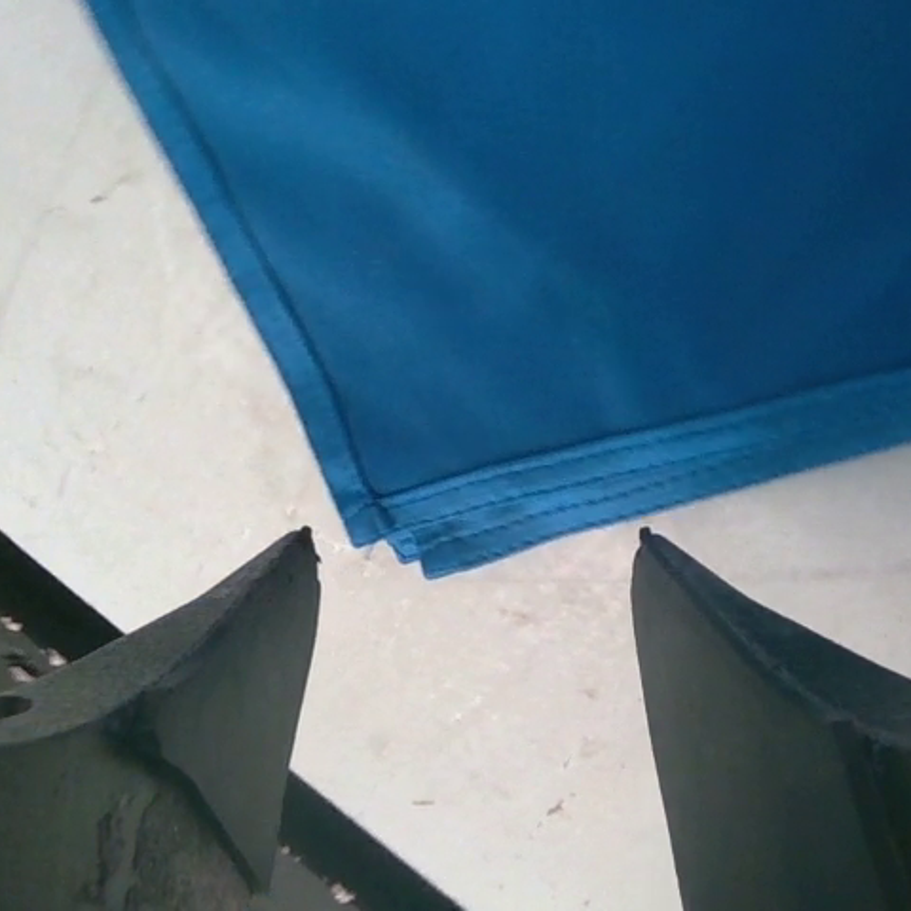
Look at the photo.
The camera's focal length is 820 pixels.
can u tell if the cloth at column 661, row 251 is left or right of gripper Aligning the TCP with the cloth requires a shift to the right.
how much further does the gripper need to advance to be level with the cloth The forward offset of the cloth from the gripper's fingertips along the gripper's pointing direction is 4.7 centimeters.
